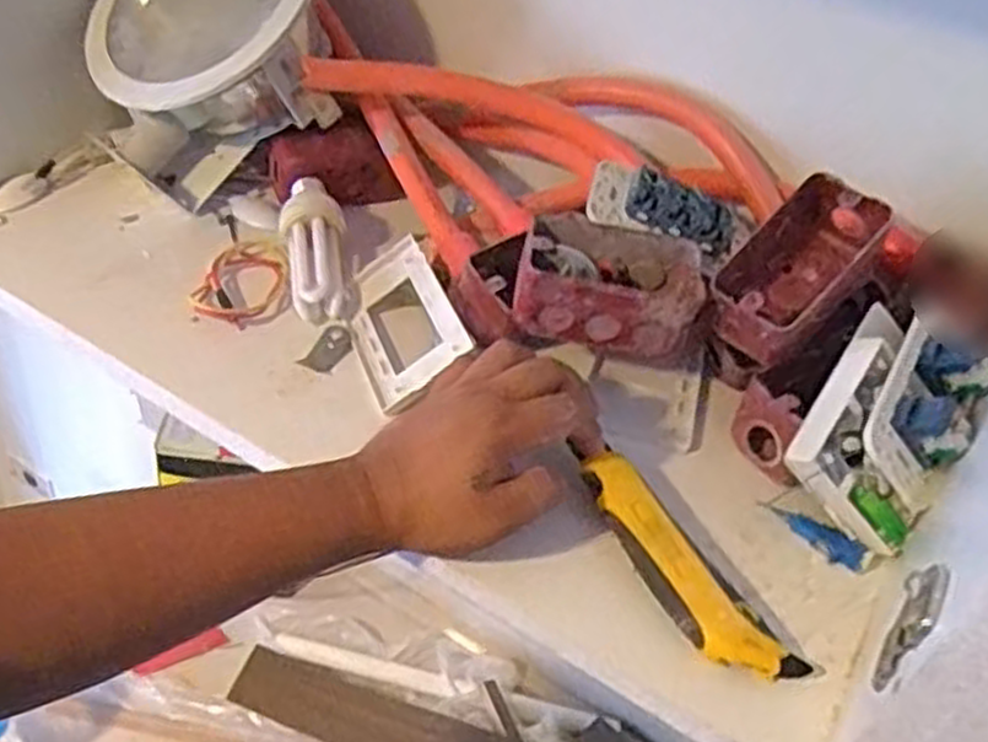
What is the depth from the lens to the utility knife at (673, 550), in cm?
48.7
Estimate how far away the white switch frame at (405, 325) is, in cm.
61.0
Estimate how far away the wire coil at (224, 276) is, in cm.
65.5
